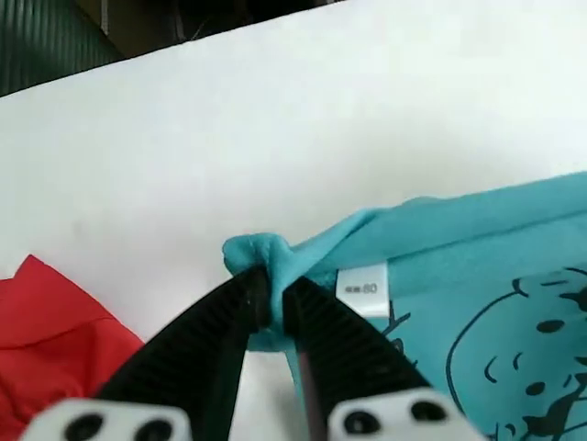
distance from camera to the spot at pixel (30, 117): 425 mm
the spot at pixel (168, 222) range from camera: 359 mm
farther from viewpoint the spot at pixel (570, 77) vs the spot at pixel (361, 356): the spot at pixel (570, 77)
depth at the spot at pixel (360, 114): 358 mm
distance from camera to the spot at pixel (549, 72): 340 mm
